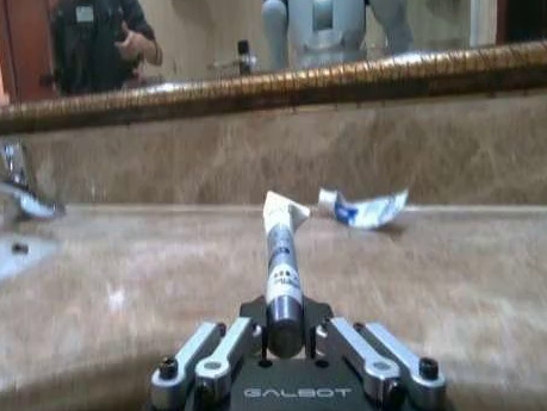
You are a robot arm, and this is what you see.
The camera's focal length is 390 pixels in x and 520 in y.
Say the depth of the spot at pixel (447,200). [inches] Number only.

24.0

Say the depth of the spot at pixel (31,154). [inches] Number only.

34.1

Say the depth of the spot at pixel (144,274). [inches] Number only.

18.5

